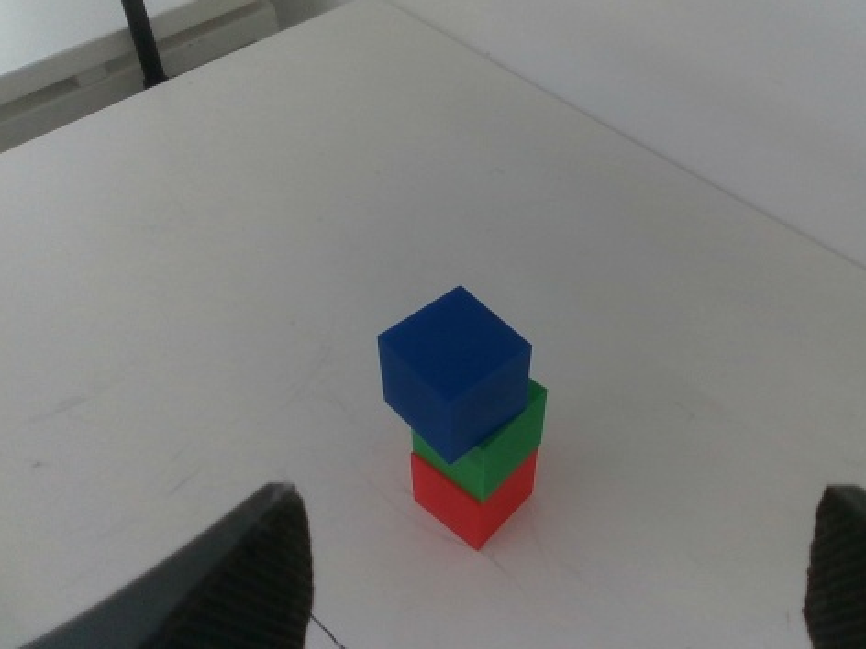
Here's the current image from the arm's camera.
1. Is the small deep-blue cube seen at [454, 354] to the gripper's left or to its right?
Left
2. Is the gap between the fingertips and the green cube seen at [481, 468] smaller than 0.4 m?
Yes
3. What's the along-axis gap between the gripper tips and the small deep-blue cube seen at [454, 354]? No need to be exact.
Approx. 26 cm
